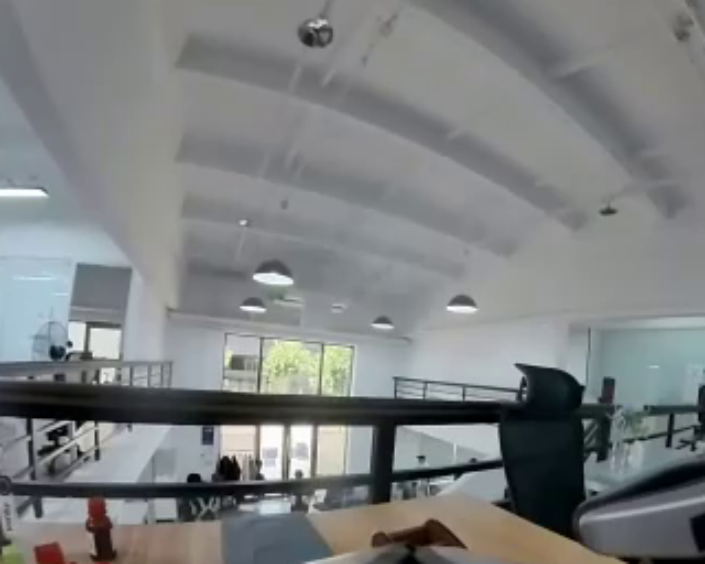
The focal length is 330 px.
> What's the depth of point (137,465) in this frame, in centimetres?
294.0 cm
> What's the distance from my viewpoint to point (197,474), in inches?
223.3 in
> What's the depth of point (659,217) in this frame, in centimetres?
362.7 cm
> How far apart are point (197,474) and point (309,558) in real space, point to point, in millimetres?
6999 mm
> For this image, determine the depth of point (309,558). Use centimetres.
36.1 cm
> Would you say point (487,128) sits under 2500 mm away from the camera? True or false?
false
